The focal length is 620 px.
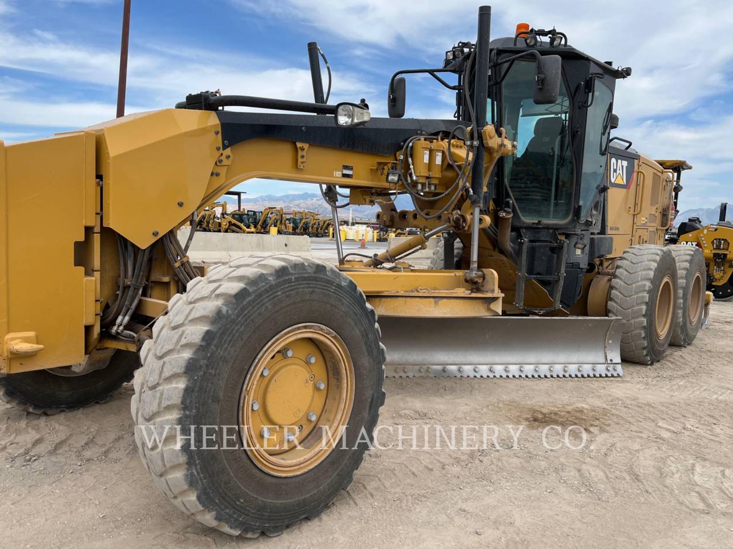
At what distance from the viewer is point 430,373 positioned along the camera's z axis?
4938 millimetres

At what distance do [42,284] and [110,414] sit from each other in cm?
156

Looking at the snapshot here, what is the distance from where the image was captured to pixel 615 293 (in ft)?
20.0

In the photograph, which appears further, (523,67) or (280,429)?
(523,67)

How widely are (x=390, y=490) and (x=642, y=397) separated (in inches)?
116

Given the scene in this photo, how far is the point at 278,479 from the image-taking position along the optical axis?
2711 mm

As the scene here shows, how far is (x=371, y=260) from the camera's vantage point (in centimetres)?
579

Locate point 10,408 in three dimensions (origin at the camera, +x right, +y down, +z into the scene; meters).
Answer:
(-2.43, 0.91, 4.14)

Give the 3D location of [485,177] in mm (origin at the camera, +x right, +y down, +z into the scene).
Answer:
(960, -779, 4997)

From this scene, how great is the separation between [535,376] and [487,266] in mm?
1140

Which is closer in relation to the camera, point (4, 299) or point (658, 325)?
point (4, 299)

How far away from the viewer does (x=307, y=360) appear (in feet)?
9.68

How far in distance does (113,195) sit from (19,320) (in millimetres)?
728

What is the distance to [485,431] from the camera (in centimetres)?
418

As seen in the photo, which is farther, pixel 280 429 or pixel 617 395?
pixel 617 395

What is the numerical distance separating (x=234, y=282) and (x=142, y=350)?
1.60 ft

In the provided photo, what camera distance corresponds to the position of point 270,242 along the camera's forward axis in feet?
63.0

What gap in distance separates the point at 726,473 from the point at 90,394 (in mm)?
4011

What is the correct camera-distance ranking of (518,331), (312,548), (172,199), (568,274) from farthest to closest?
(568,274) > (518,331) > (172,199) > (312,548)

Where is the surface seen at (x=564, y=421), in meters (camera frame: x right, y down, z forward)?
(1.42, 1.06, 4.48)

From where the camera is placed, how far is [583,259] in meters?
6.14

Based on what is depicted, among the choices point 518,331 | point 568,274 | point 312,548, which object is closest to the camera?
point 312,548

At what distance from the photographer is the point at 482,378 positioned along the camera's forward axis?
527 centimetres
